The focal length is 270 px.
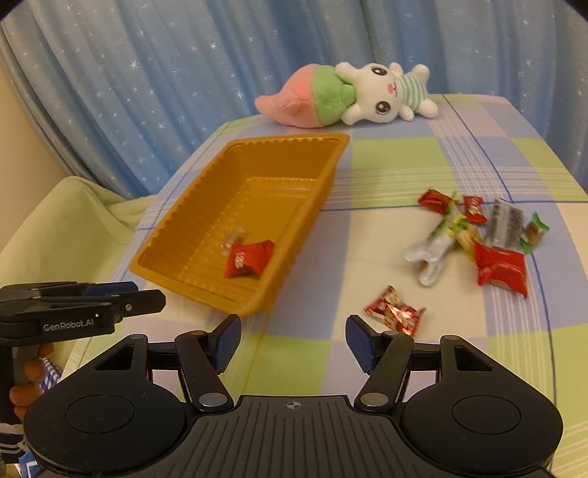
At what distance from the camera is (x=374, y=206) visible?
33.1 centimetres

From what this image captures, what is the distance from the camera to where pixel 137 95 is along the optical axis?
71.1 cm

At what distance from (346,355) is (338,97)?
42.8 centimetres

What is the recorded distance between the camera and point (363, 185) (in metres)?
0.36

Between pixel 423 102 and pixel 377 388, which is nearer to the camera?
pixel 377 388

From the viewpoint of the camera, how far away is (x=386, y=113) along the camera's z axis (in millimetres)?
433

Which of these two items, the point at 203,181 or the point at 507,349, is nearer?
the point at 507,349

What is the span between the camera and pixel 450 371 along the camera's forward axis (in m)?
0.06

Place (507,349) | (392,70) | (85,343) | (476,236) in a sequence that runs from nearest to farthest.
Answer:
1. (507,349)
2. (476,236)
3. (85,343)
4. (392,70)

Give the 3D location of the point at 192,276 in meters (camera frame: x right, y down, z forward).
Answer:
(-0.136, 0.029, 0.353)

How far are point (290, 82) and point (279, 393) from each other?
0.51m

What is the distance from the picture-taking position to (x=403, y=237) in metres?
0.29

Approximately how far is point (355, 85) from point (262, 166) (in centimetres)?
23.6

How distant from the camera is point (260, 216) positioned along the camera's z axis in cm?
38.4

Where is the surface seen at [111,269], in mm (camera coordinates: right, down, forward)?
(-830, 68, 1057)

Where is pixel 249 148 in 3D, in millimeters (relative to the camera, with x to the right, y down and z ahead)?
(-70, -169, 412)

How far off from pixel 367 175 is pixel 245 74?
54.5 cm

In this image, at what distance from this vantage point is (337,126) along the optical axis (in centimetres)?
50.0

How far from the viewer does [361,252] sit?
0.29 meters

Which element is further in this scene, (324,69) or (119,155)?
(119,155)

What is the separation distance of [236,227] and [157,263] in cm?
12.0

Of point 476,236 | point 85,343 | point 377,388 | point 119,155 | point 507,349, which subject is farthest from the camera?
point 119,155

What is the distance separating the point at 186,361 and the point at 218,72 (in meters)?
0.82
